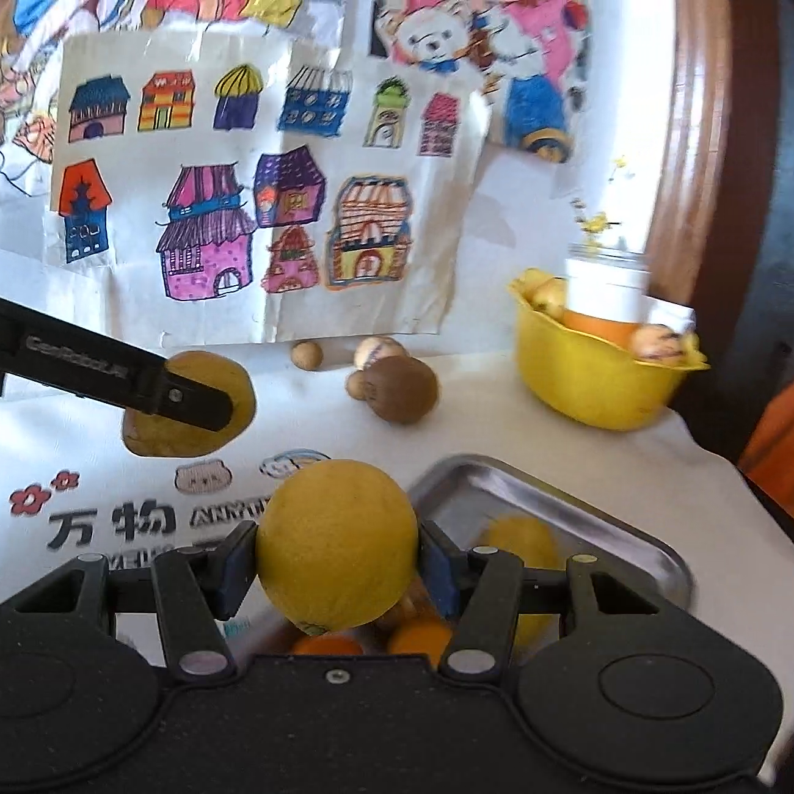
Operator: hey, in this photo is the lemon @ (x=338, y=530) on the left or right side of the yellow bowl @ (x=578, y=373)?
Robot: left
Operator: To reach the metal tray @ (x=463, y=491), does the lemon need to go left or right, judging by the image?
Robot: right
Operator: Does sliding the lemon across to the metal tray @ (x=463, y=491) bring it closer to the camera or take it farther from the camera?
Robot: farther
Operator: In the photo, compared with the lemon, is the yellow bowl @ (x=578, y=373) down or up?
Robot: up
